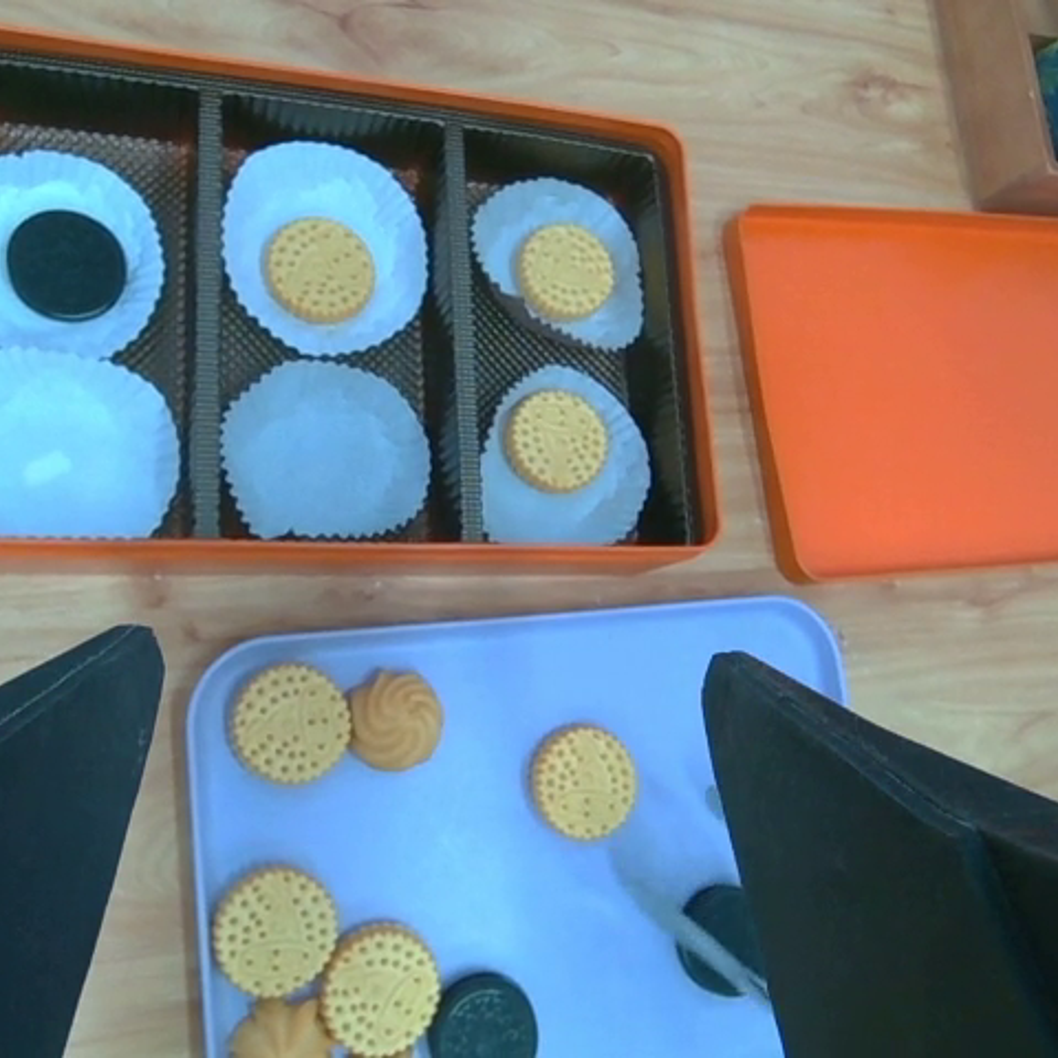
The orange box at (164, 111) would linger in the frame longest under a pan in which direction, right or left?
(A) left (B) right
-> A
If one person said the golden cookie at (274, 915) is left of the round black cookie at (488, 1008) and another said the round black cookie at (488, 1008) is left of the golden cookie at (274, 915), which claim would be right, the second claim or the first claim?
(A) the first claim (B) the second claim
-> A
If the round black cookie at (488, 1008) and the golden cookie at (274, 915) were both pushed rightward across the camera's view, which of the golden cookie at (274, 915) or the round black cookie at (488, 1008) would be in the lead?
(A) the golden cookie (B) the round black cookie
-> B
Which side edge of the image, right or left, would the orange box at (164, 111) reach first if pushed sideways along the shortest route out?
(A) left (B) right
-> A
